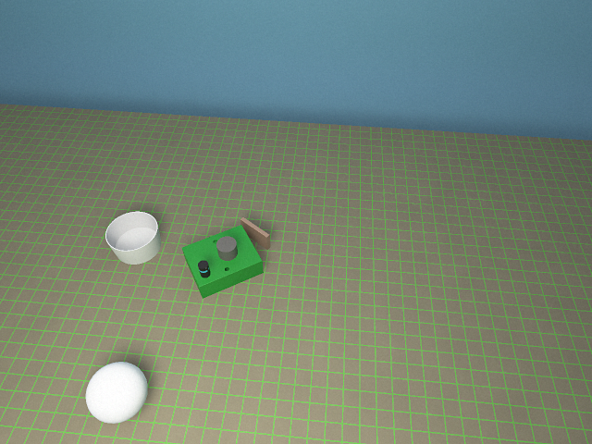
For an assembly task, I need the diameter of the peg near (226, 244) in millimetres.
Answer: about 28 mm
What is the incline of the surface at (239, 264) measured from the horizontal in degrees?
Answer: about 2 deg
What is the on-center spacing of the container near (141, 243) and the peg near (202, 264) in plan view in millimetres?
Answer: about 137 mm
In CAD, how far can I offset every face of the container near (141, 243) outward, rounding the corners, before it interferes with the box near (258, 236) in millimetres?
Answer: about 123 mm
